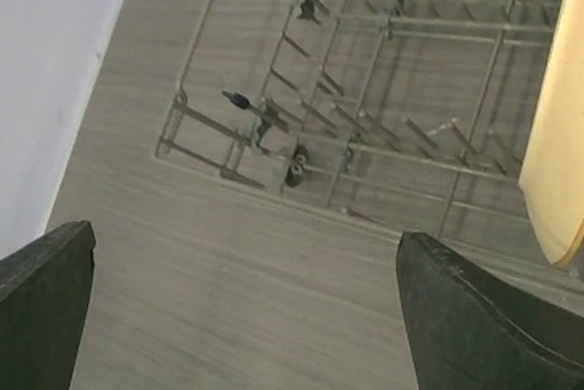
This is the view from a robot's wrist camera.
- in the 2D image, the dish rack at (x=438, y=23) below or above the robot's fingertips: above
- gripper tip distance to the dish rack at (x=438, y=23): 0.346 m
